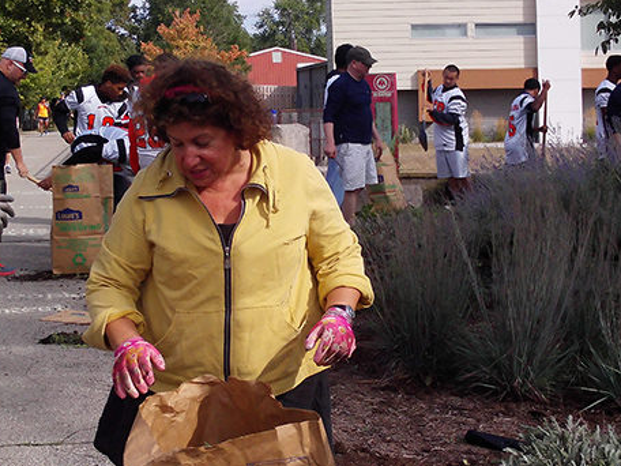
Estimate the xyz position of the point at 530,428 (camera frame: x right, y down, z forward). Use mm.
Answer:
(848, 755, 3792)

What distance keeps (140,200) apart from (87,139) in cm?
639

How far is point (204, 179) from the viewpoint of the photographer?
2.69 meters

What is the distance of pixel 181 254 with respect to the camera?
265cm

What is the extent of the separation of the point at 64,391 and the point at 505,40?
132ft

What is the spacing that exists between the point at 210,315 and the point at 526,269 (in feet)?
8.82

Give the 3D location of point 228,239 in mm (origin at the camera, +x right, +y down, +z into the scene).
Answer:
(-224, 17, 2657)

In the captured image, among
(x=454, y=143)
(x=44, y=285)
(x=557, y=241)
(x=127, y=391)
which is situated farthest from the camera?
(x=454, y=143)

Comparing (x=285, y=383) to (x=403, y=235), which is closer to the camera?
(x=285, y=383)

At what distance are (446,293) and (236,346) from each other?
9.58 feet

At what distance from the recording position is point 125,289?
8.99 feet

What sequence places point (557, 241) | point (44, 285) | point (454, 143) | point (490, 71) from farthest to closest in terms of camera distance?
1. point (490, 71)
2. point (454, 143)
3. point (44, 285)
4. point (557, 241)

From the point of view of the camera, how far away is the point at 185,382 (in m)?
2.47

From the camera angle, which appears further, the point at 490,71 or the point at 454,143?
the point at 490,71

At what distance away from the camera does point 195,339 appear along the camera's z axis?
2661 mm

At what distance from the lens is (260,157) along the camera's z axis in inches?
109

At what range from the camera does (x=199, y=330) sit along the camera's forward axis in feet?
8.71

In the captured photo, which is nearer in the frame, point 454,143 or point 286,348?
point 286,348

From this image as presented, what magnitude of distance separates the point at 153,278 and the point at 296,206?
17.9 inches

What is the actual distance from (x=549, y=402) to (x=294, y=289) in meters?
2.52

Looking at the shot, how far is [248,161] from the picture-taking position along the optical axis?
9.16 feet

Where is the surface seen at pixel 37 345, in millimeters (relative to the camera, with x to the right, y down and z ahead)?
(-1826, 751, 6518)

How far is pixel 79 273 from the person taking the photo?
8.92 meters
